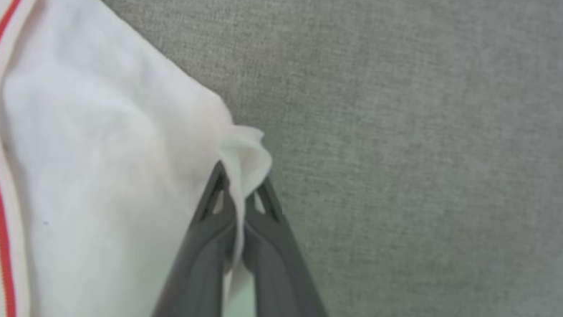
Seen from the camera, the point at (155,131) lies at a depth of 4.1 inches.
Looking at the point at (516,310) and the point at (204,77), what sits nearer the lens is the point at (204,77).
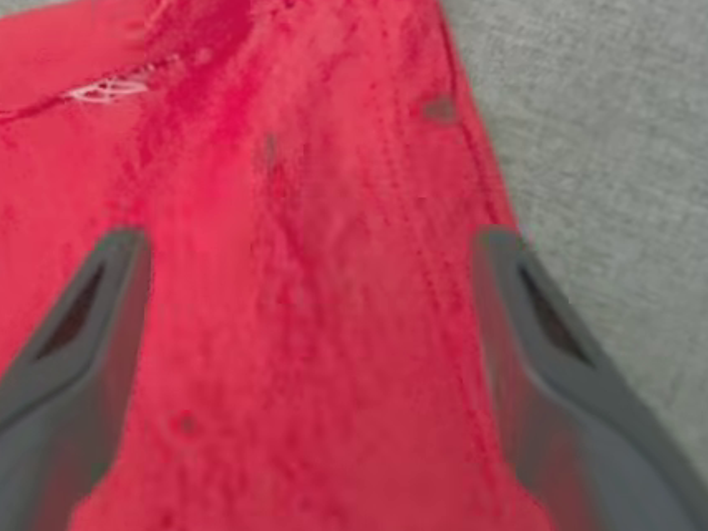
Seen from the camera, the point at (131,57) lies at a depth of 6.7 inches.
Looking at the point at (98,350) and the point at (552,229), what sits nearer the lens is the point at (98,350).
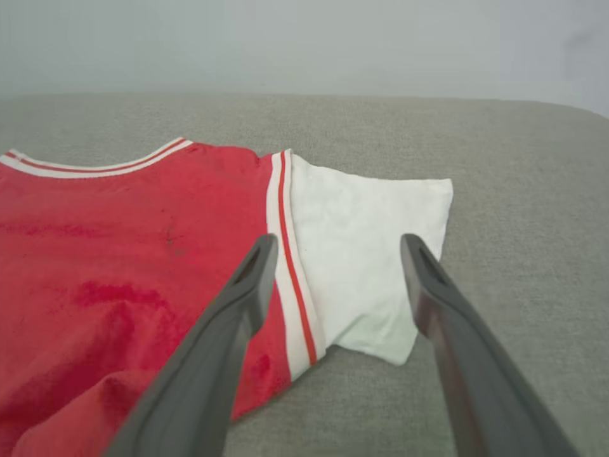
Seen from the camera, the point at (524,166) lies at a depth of 9.4 inches.
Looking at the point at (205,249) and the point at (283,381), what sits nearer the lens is the point at (283,381).
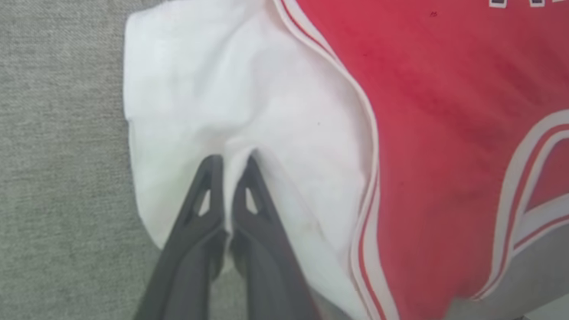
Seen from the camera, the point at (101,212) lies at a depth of 5.0 inches.
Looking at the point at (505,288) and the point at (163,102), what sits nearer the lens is the point at (163,102).
